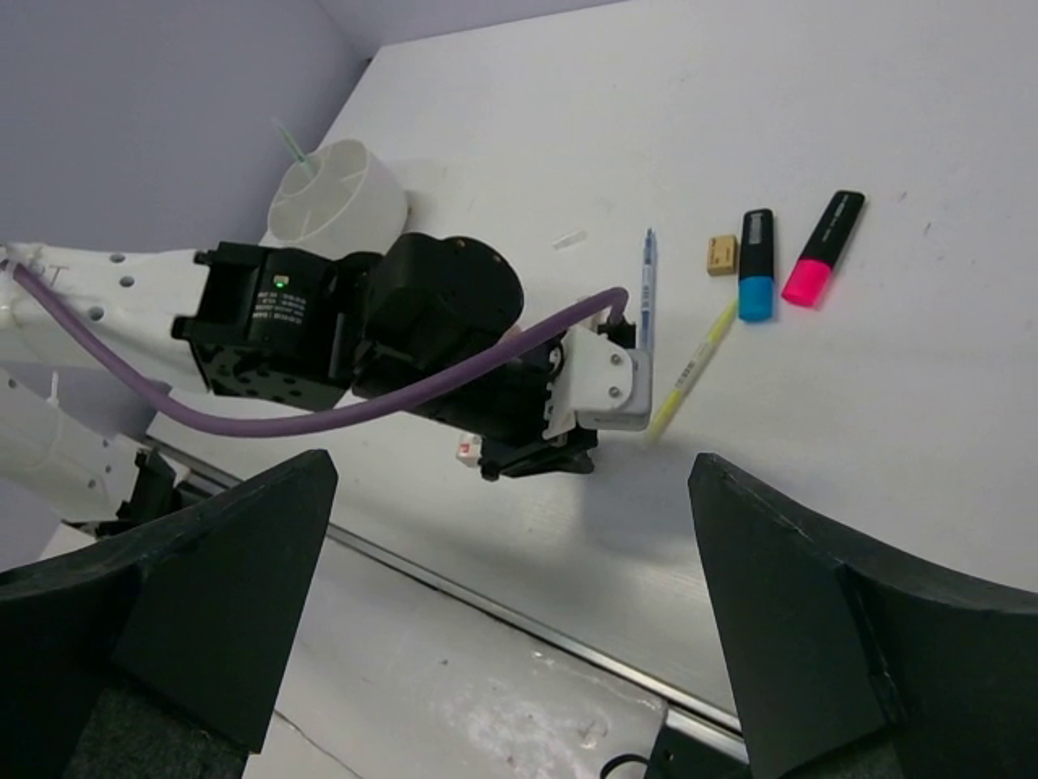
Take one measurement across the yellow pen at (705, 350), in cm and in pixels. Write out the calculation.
True span ≈ 13.7 cm
Opposite edges: (647, 443), (737, 301)
Span in pixels = √((737 − 647)² + (443 − 301)²) = 168 px
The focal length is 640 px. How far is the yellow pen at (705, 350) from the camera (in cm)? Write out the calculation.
Distance from the camera = focal length × true span / span in pixels = 640 × 13.7 / 168 = 52.2 cm
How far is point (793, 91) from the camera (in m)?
0.587
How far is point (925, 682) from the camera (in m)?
0.060
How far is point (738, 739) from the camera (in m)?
0.381
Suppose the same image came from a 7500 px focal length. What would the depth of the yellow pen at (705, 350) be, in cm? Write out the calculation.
Distance from the camera = focal length × true span / span in pixels = 7500 × 13.7 / 168 = 611.6 cm
